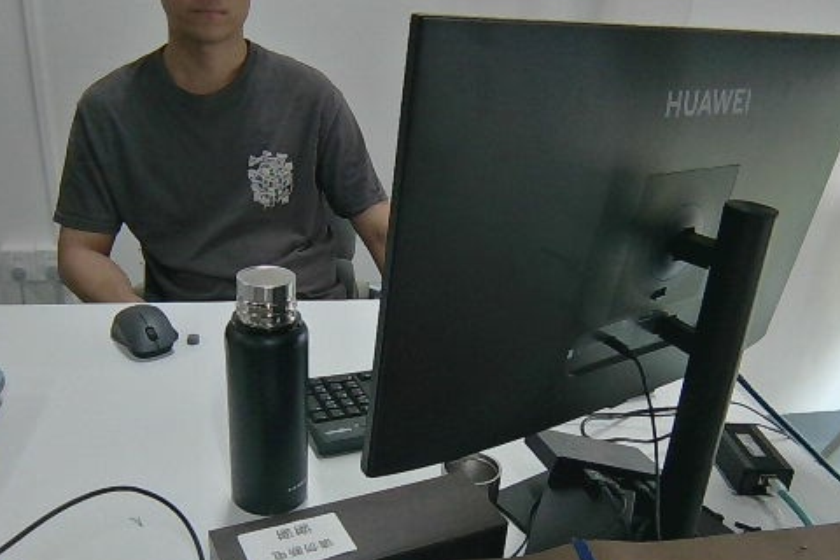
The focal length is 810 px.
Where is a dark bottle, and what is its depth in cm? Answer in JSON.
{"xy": [268, 336], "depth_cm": 67.0}
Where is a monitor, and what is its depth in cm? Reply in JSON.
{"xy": [571, 153], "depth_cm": 53.5}
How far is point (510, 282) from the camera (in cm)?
56.3
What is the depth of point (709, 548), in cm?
60.5
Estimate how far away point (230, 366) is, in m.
0.688
